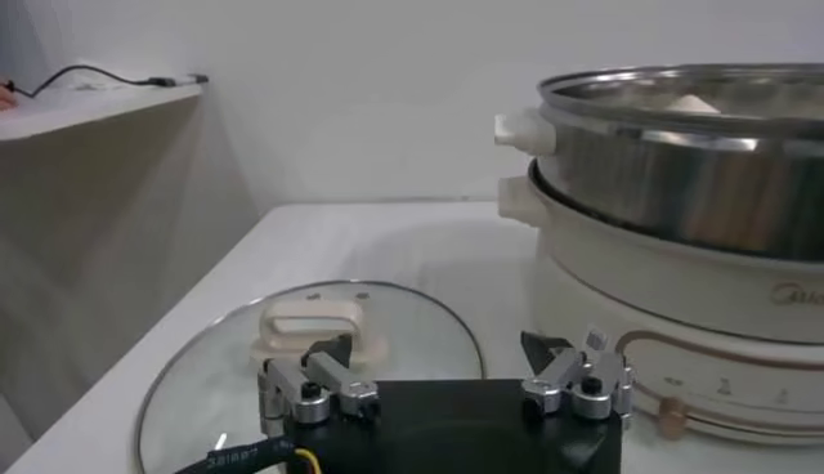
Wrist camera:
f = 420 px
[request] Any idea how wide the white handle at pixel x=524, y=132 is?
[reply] 45 millimetres.
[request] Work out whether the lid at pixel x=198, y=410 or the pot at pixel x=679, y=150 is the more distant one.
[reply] The lid.
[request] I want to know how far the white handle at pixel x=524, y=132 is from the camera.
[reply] 317 millimetres.
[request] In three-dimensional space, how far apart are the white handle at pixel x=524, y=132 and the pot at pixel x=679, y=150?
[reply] 115 millimetres.
